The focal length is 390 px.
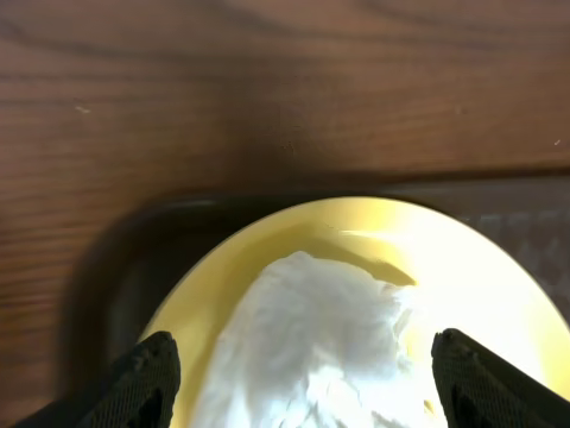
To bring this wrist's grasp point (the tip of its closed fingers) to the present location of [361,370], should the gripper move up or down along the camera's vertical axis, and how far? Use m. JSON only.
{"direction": "down", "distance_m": 0.019}

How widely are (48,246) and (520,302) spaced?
0.207 m

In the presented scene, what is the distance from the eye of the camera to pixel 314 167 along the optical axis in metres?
0.194

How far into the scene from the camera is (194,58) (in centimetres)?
20.6

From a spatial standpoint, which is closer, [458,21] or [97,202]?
[97,202]

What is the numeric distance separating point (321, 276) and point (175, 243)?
7.0cm

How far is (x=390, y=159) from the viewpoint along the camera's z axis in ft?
0.653

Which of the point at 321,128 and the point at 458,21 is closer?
the point at 321,128

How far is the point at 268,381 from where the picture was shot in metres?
0.130

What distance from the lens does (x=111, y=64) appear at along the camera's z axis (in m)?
0.200

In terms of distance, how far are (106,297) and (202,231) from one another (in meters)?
0.048

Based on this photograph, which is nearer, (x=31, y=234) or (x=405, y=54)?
(x=31, y=234)

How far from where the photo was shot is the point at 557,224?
0.195 meters

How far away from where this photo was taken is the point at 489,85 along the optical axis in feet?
0.728

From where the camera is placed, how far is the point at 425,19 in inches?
9.13

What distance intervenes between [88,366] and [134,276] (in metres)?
0.039

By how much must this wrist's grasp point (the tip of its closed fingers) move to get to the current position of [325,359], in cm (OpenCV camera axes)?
(1.0, 1.6, 3.6)

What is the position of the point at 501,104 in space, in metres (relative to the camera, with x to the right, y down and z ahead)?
(0.127, -0.064, 0.218)

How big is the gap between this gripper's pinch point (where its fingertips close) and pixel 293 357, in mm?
40

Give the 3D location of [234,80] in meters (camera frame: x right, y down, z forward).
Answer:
(-0.026, -0.070, 0.205)

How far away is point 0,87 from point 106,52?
0.168ft

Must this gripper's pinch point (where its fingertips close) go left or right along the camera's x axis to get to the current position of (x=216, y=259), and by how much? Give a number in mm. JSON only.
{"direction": "left", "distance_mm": 30}

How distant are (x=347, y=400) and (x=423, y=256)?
7.4 cm

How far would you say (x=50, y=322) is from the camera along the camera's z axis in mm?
160

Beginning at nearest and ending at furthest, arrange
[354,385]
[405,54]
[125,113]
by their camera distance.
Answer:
[354,385]
[125,113]
[405,54]

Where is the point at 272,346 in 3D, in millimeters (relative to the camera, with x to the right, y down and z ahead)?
(-4, 46, 135)

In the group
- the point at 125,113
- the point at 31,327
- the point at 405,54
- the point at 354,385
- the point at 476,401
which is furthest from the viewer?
the point at 405,54
